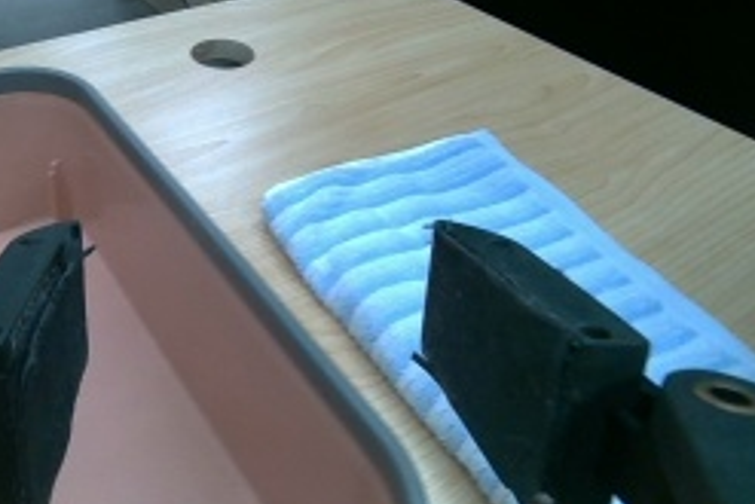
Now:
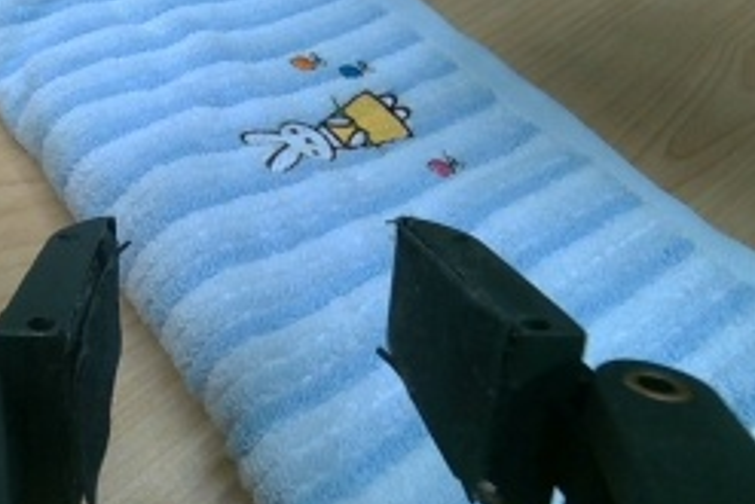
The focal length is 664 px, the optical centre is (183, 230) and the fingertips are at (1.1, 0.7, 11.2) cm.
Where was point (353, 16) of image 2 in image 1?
[549, 233]
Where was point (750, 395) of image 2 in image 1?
out of view
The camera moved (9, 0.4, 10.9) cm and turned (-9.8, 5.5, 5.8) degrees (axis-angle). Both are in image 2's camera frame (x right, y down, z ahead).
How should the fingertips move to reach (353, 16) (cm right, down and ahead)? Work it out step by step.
In image 1: (549, 233)
Lens distortion: small
Corrected for the turn = (549, 233) rotated by (9.8, -5.5, -5.8) degrees = (468, 88)
Disparity in x = 468 - 353 = 115 px
Pixels from centre = 468 - 183 = 285 px
Depth = (focal length · move right - pixels from centre · move ahead) / disparity = (664 · 9 - 285 · 10.9) / 115 = (5976 - 3106.5) / 115 = 2869.5 / 115 = 25.0 cm
Right of the camera = (x - centre x) · depth / focal length = (353 - 183) · 25.0 / 664 = 6.4 cm
Down from the camera = (y - centre y) · depth / focal length = (16 - 230) · 25.0 / 664 = -8.1 cm
From the fingertips = (right, down, depth) - fingertips = (6.4, -8.1, 25.0) - (1.1, 0.7, 11.2) = (5.3, -8.8, 13.8) cm
Would the fingertips close on that exact spot? no
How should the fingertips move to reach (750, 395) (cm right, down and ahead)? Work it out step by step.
In image 1: out of view, so can't triangulate
Depth by eye ≈ 15.5 cm
Right of the camera ≈ 13.4 cm
Down from the camera ≈ 3.9 cm
From the fingertips = (right, down, depth) - fingertips = (13.4, 3.9, 15.5) - (1.1, 0.7, 11.2) = (12.3, 3.2, 4.3) cm
Would the fingertips close on that exact spot? no
